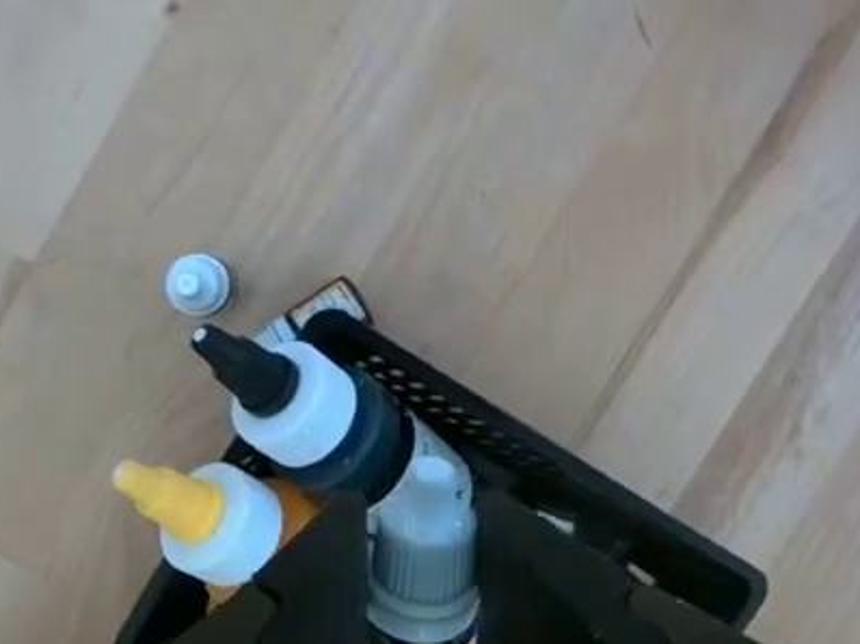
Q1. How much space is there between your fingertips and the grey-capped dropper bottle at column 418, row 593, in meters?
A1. 0.018m

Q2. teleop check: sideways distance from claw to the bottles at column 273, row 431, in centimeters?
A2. left 2.7cm

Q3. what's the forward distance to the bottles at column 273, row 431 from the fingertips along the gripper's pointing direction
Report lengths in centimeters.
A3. 3.9cm

